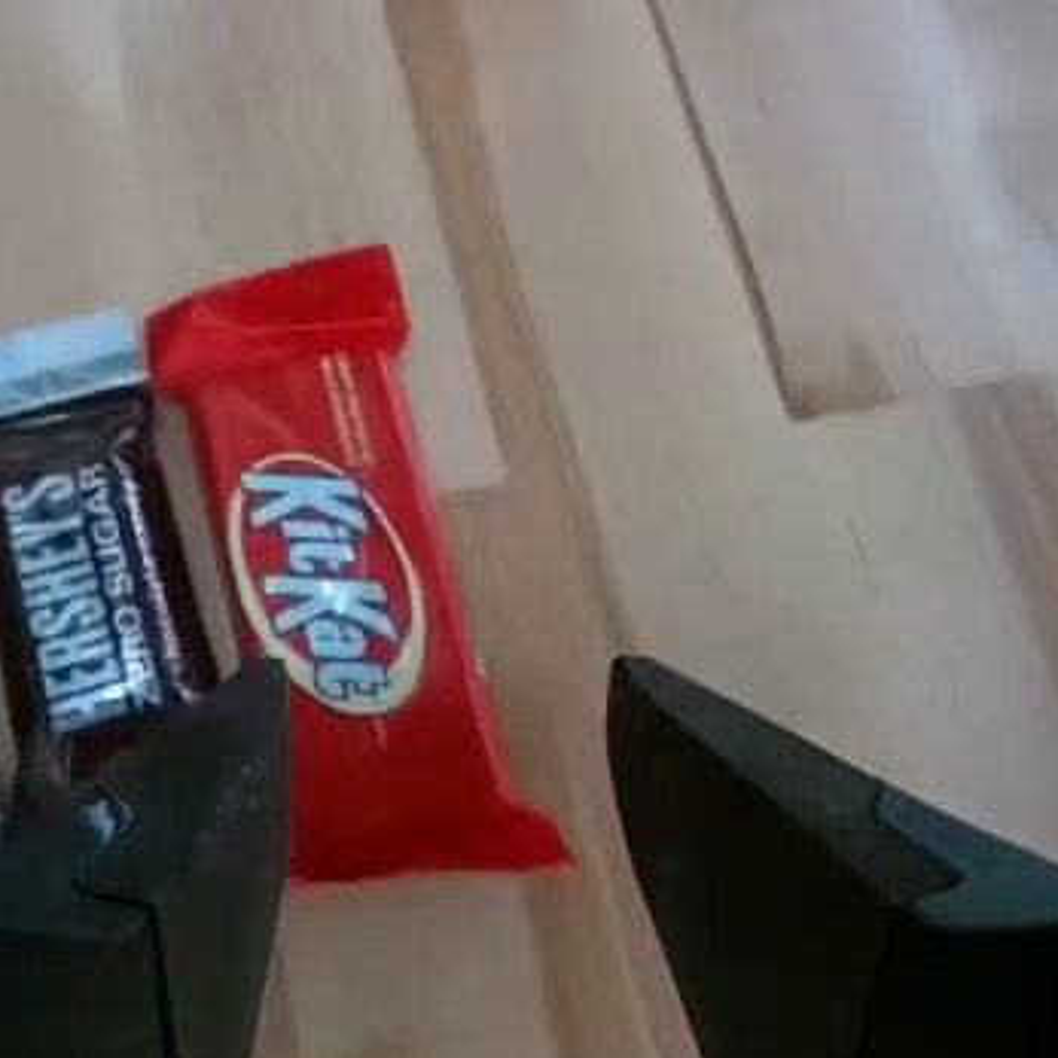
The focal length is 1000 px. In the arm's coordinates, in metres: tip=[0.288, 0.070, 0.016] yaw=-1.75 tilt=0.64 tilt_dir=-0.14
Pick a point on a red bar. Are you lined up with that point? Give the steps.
Red bar: at (321, 596)
Going straight down, the gripper lands at: (470, 725)
Offset right in the picture ~ -0.019 m
Offset up in the picture ~ 0.017 m
Picture right, in the arm's axes = (cos(yaw), sin(yaw)) = (cos(-1.75), sin(-1.75)) = (-0.178, -0.984)
Picture up, in the arm's axes = (-sin(yaw), cos(yaw)) = (0.984, -0.178)
Move = offset right * picture right + offset up * picture up = -0.019 * (-0.178, -0.984) + 0.017 * (0.984, -0.178) = (0.020, 0.016) m
Goal = tip + move = (0.288, 0.070) + (0.020, 0.016) = (0.308, 0.086) m
Distance to move = sqrt(0.020**2 + 0.016**2) = 0.026 m
Lined up (within 0.02 m)? 0.026 >= 0.02, so no
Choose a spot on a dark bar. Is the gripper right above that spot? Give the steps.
Dark bar: at (71, 565)
Going straight down, the gripper lands at: (470, 725)
Offset right in the picture ~ -0.052 m
Offset up in the picture ~ 0.021 m
Picture right, in the arm's axes = (cos(yaw), sin(yaw)) = (cos(-1.75), sin(-1.75)) = (-0.178, -0.984)
Picture up, in the arm's axes = (-sin(yaw), cos(yaw)) = (0.984, -0.178)
Move = offset right * picture right + offset up * picture up = -0.052 * (-0.178, -0.984) + 0.021 * (0.984, -0.178) = (0.030, 0.047) m
Goal = tip + move = (0.288, 0.070) + (0.030, 0.047) = (0.318, 0.117) m
Distance to move = sqrt(0.030**2 + 0.047**2) = 0.056 m
Lined up (within 0.02 m)? 0.056 >= 0.02, so no
